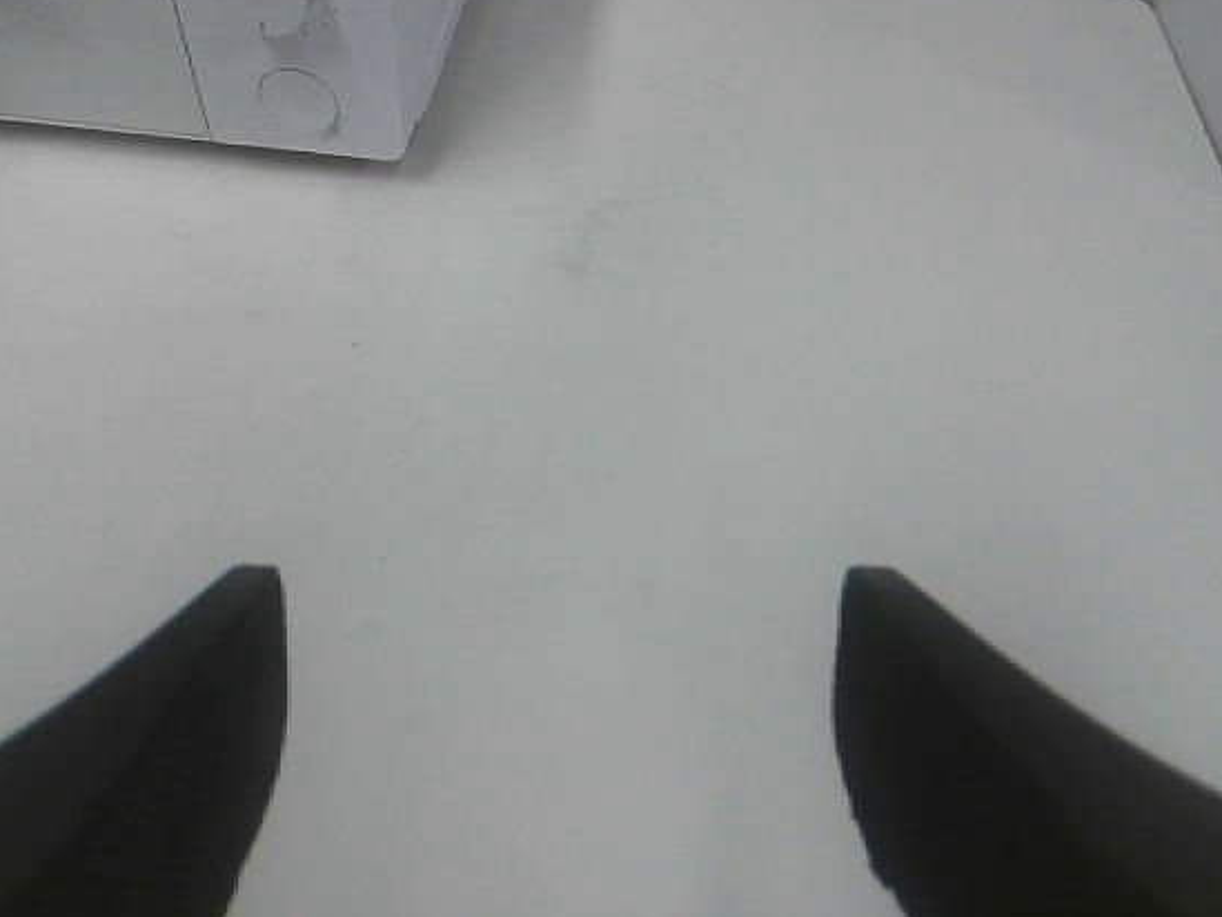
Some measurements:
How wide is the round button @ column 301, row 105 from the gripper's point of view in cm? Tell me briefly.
Looks like 3.5cm.

